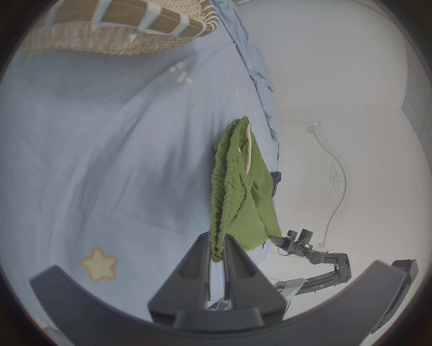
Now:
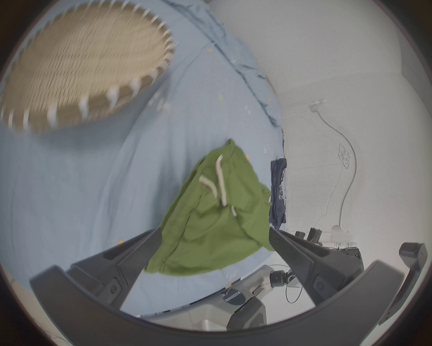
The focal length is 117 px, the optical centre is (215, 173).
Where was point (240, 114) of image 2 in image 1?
[250, 119]
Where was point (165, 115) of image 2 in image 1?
[186, 90]
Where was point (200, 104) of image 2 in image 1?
[220, 94]
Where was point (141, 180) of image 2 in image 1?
[140, 163]
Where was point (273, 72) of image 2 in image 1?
[277, 88]
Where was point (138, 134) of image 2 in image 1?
[149, 99]
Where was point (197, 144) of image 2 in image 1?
[212, 136]
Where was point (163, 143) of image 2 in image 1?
[177, 121]
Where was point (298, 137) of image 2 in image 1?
[293, 154]
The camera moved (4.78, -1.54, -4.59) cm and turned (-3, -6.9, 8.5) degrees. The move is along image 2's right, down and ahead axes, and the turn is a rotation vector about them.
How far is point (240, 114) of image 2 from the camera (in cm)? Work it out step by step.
Match in image 1: (250, 119)
Lens distortion: too large to triangulate
Depth by eye ≈ 42.1 cm
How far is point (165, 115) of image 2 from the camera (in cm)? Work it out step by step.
Match in image 1: (186, 90)
Lens distortion: too large to triangulate
Depth by eye ≈ 18.9 cm
